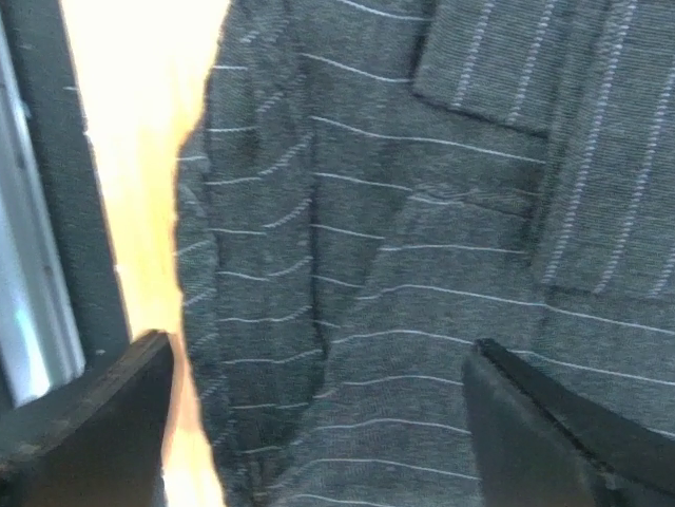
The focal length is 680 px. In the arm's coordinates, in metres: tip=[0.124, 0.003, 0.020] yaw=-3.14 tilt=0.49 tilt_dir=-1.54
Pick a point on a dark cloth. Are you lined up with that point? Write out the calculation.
Dark cloth: pixel (597, 135)
Going straight down, the gripper lands at: (316, 342)
Gap right in the image ≈ 0.054 m
Gap up in the image ≈ 0.048 m
Image right, in the arm's axes = (cos(yaw), sin(yaw)) = (cos(-3.14), sin(-3.14)) = (-1.000, -0.002)
Image up, in the arm's axes = (-sin(yaw), cos(yaw)) = (0.002, -1.000)
Move = gap right × image right + gap up × image up = 0.054 × (-1.000, -0.002) + 0.048 × (0.002, -1.000) = (-0.054, -0.048) m
Target = tip + move = (0.124, 0.003) + (-0.054, -0.048) = (0.070, -0.045) m
Length of the move = √((-0.054)² + (-0.048)²) = 0.072 m
Lined up (within 0.02 m)? 0.072 ≥ 0.02, so no
